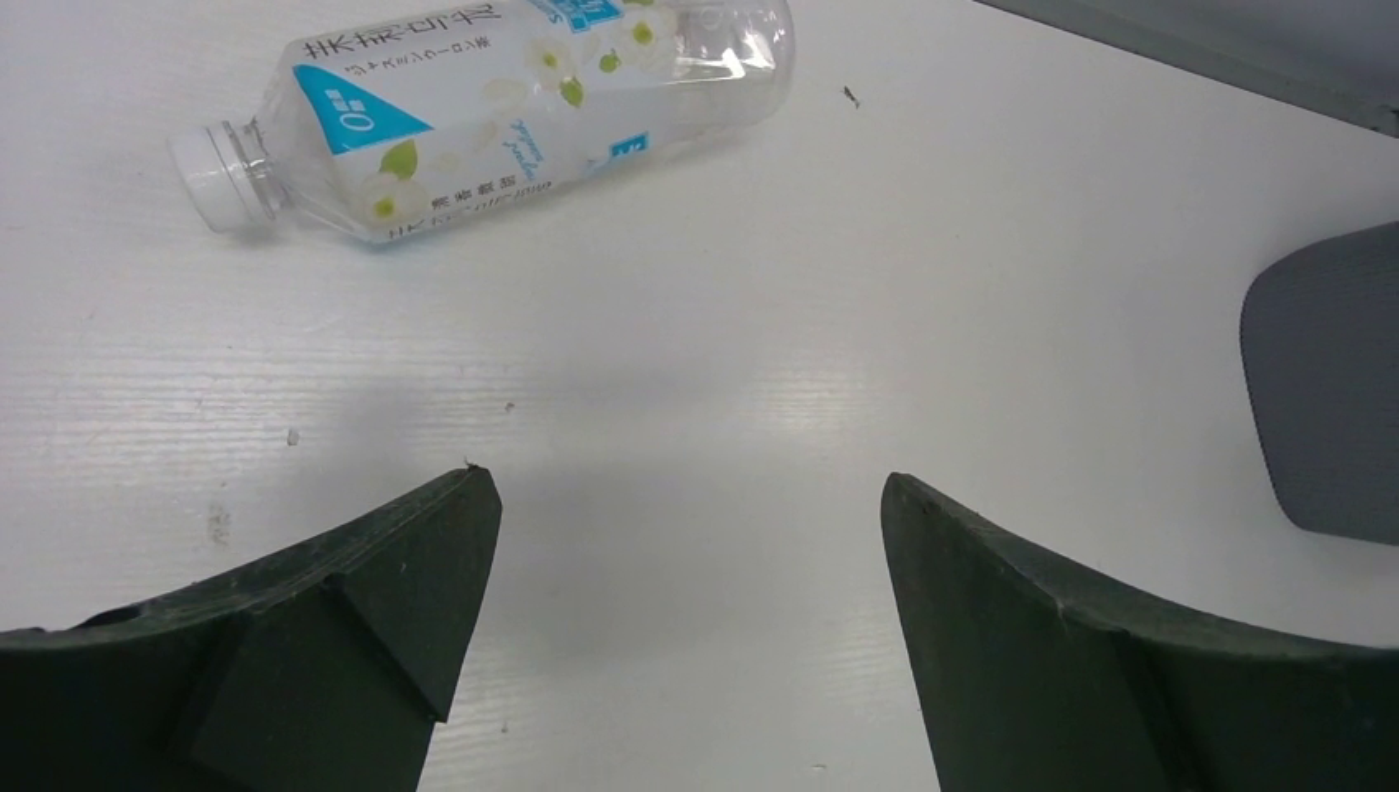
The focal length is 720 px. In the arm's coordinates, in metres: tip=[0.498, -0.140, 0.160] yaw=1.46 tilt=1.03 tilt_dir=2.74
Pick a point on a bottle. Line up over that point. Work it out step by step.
Bottle: at (439, 114)
Going straight down, the gripper lands at: (543, 469)
Offset right in the image ≈ -0.046 m
Offset up in the image ≈ 0.108 m
Image right, in the arm's axes = (cos(yaw), sin(yaw)) = (cos(1.46), sin(1.46)) = (0.111, 0.994)
Image up, in the arm's axes = (-sin(yaw), cos(yaw)) = (-0.994, 0.111)
Move = offset right × image right + offset up × image up = -0.046 × (0.111, 0.994) + 0.108 × (-0.994, 0.111) = (-0.112, -0.034) m
Target = tip + move = (0.498, -0.140) + (-0.112, -0.034) = (0.386, -0.174) m
Distance to move = √((-0.112)² + (-0.034)²) = 0.117 m
Lined up already (within 0.02 m)? 0.117 ≥ 0.02, so no
